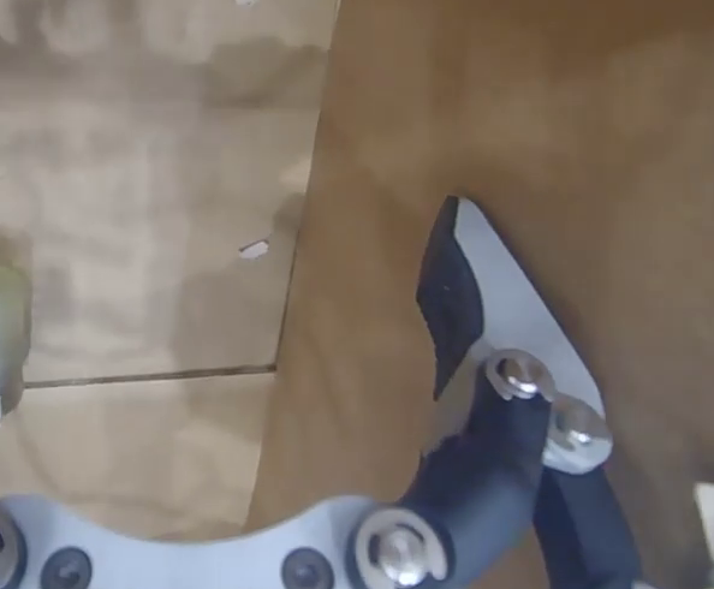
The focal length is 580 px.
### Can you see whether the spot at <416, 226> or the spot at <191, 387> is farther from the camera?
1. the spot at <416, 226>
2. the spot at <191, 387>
2

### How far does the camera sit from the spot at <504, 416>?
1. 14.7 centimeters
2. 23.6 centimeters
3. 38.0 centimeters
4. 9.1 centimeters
4

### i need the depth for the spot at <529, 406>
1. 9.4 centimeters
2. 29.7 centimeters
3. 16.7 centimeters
1

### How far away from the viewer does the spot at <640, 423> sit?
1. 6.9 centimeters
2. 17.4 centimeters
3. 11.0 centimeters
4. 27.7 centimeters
3

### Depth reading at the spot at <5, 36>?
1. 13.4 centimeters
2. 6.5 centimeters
1

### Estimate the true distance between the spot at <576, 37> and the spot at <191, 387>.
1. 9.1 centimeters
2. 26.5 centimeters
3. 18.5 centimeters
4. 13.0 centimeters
3

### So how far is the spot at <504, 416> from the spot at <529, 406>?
0.5 centimeters

